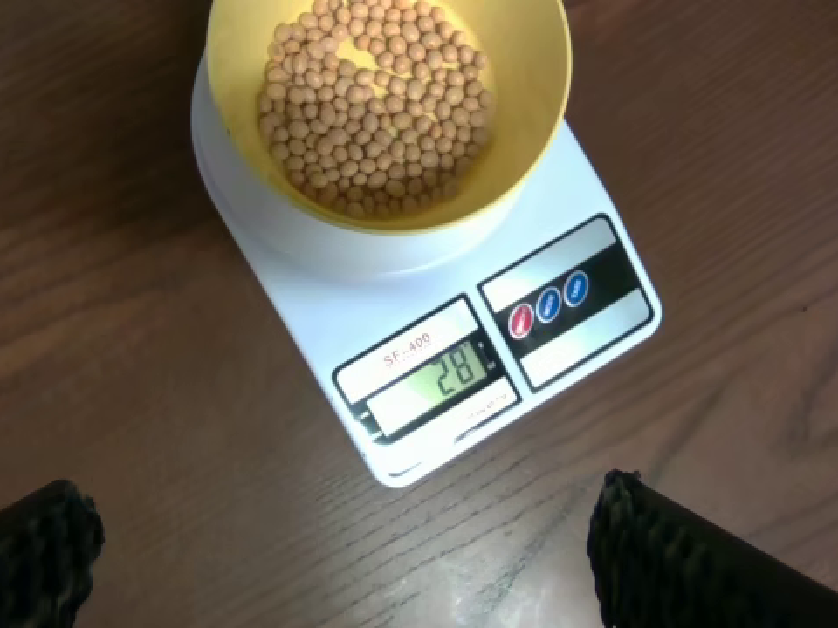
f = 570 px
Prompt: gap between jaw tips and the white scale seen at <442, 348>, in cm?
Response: 15.6 cm

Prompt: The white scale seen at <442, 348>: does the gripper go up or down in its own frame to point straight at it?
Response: down

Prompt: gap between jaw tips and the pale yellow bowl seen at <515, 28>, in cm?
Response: 18.5 cm

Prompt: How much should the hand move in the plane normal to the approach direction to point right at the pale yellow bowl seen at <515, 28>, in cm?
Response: right by 6.1 cm / up by 7.6 cm

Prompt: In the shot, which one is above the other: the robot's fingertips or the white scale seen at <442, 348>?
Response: the white scale seen at <442, 348>

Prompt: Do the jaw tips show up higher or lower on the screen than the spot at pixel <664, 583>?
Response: higher

